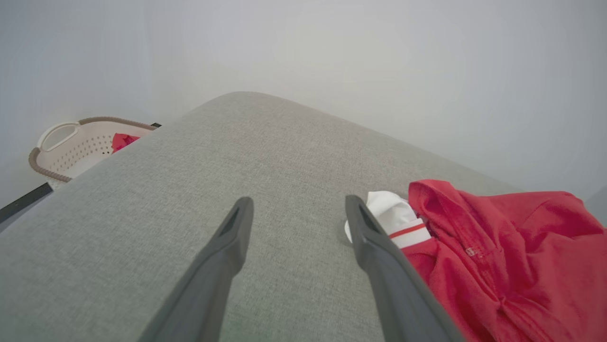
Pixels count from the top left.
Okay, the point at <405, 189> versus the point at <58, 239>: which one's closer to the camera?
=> the point at <58, 239>
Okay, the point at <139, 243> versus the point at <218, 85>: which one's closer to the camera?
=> the point at <139, 243>
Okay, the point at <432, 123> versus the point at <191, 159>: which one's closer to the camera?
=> the point at <191, 159>
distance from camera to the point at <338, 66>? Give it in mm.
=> 568mm
